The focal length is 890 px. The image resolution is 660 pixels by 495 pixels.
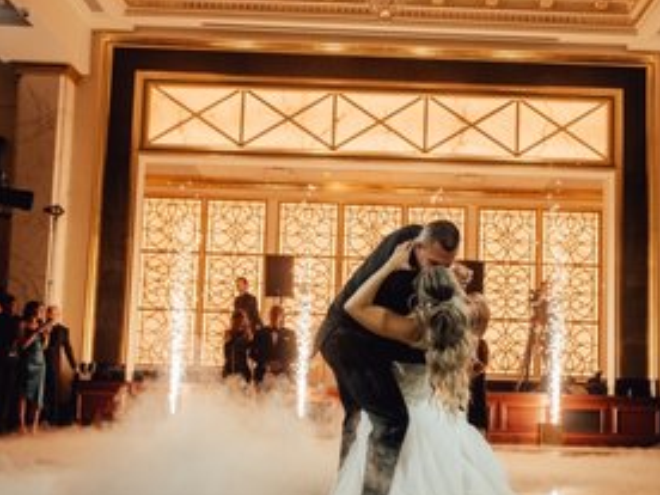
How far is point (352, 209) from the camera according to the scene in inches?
492

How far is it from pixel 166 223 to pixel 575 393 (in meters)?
6.14

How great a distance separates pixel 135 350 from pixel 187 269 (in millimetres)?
1715

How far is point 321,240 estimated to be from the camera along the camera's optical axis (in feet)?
40.7

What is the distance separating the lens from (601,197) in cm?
1207

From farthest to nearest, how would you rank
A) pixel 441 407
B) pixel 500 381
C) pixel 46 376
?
pixel 500 381 > pixel 46 376 > pixel 441 407

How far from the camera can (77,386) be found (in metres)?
9.68

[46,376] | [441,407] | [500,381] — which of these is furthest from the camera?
[500,381]

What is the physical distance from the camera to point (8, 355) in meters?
8.61

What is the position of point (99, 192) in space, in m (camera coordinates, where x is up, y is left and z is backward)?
(0.60, 2.57, -10.27)

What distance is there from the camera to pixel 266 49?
10.4 metres

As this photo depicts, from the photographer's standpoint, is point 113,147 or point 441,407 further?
point 113,147

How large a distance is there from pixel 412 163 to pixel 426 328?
6967 millimetres

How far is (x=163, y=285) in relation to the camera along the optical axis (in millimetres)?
11976

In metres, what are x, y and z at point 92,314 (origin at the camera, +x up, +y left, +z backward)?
(-0.76, 2.62, -10.07)

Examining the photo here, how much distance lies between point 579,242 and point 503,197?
1.23 metres

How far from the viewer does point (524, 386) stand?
34.3 ft

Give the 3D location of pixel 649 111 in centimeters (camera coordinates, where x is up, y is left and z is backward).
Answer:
(158, -370, -1009)

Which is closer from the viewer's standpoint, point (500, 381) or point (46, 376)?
point (46, 376)

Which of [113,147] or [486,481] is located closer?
[486,481]

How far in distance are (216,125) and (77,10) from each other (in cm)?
187

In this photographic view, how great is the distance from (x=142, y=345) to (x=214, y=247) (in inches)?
66.4

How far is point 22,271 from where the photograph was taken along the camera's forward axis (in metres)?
9.75
